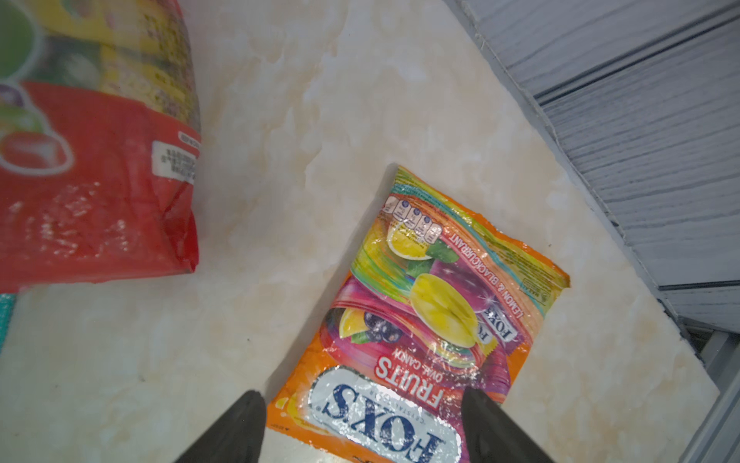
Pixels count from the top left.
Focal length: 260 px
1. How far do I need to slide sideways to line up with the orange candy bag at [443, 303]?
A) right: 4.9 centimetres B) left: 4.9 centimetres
A
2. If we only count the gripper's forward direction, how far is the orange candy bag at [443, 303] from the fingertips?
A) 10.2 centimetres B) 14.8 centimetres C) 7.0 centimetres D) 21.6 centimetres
C
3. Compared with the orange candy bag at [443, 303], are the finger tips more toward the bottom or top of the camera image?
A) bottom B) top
A
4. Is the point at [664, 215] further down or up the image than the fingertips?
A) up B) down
A
